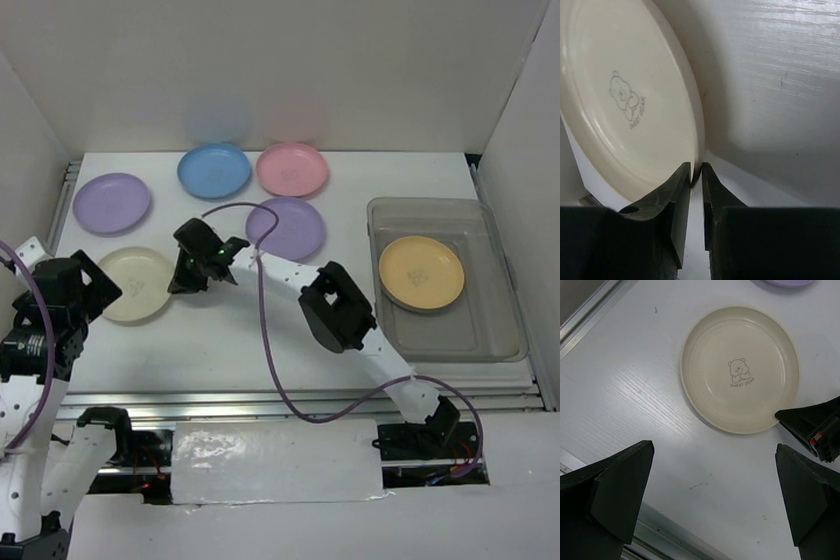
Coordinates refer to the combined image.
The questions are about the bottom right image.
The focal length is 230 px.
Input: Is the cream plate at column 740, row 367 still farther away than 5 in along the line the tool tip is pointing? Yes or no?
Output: yes
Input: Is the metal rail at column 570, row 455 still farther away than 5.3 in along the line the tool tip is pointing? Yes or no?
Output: no
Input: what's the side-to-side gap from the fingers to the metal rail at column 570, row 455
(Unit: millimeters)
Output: Just about 204 mm left.
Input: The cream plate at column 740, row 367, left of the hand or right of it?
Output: Should be right.
